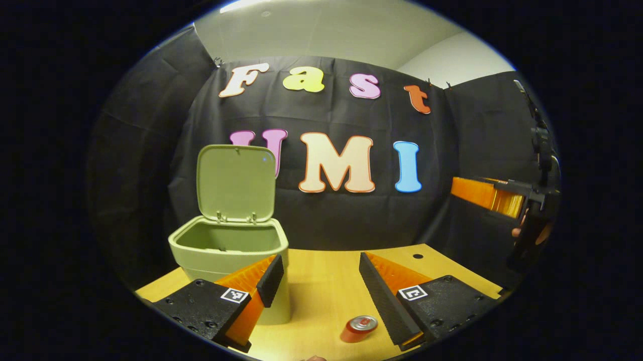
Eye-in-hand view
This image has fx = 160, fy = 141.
Say the depth of the wooden desktop @ column 321, row 271.
Around 51.5 cm.

What's the z-distance of the point at column 391, row 232 from the camera?
73.1 cm or so.

What distance separates the point at column 360, row 114 from the camera?
Close to 71.1 cm.

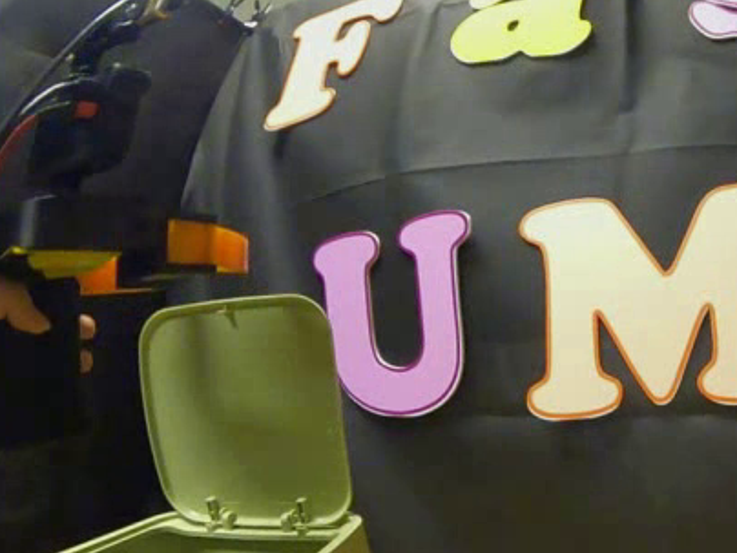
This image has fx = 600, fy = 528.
Say the depth of the raised lid @ column 241, row 409.
Around 49.9 cm.

What's the z-distance of the point at column 281, row 539 from the camera?
46.4 cm or so.

What distance separates the point at column 427, row 314 from the camera?
Close to 83.7 cm.

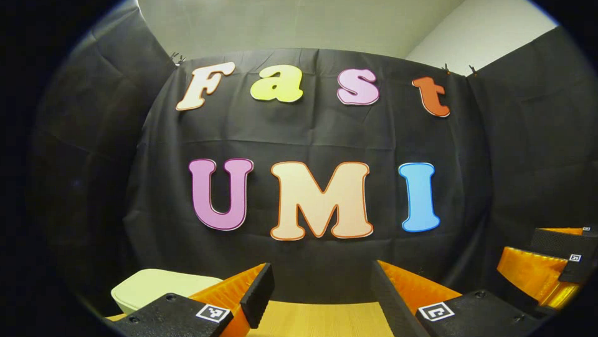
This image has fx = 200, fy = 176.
Say the depth of the point at column 190, row 83.
Around 82.0 cm.

What's the z-distance of the point at column 237, row 68 from the camera?
82.2 cm or so.

What distance separates the point at column 281, row 307 from the camera?
Close to 56.1 cm.

